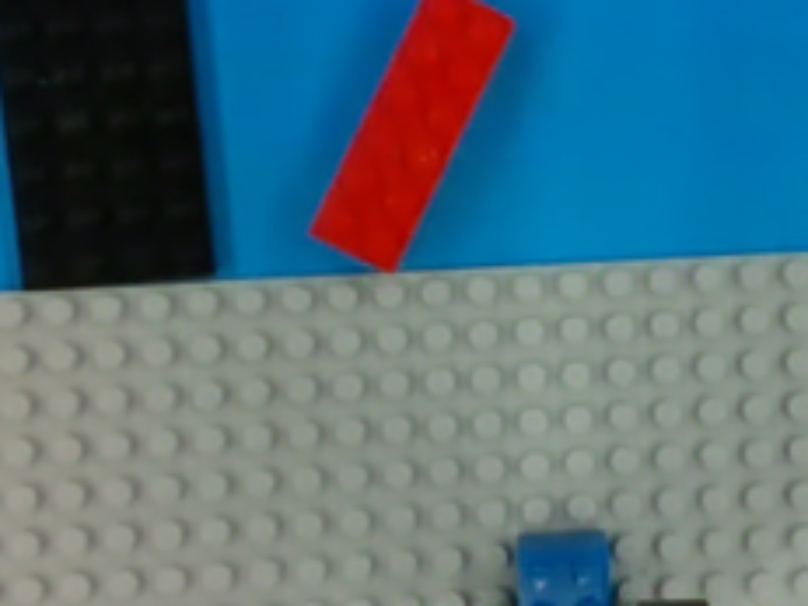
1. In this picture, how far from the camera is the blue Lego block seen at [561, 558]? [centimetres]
27.2 centimetres
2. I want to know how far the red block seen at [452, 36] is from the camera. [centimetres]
26.5 centimetres
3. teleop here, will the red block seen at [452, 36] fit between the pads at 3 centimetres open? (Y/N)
Y
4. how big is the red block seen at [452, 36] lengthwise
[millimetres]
48 millimetres
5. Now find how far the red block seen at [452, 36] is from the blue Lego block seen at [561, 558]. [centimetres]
9.1 centimetres
